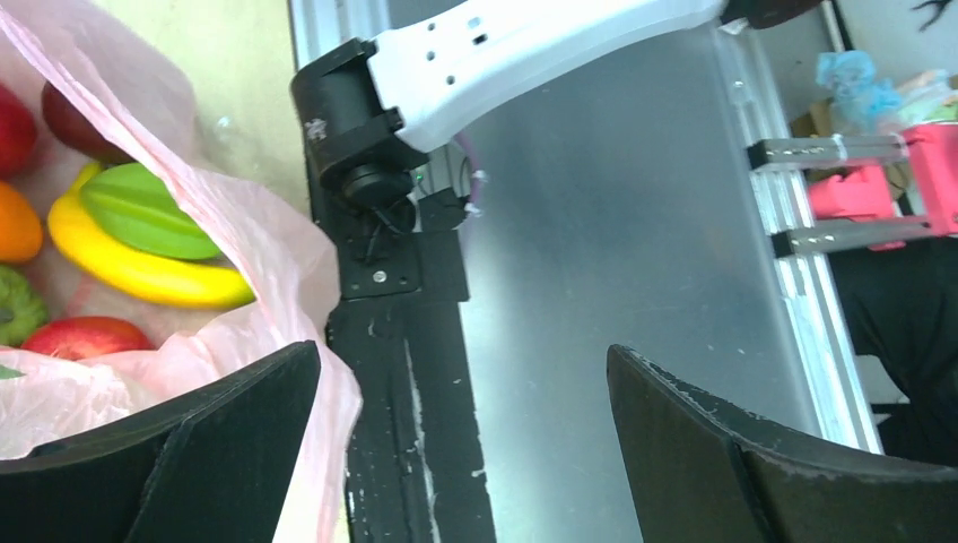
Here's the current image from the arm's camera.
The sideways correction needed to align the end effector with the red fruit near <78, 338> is 242mm left.
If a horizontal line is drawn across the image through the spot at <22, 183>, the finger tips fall below it.
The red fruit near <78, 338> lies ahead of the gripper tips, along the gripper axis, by 87mm.
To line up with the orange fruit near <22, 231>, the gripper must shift left.
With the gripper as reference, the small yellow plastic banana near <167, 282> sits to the left.
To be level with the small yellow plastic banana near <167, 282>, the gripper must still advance 141mm.
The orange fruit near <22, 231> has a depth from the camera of 306mm.
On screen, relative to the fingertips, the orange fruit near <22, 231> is higher.
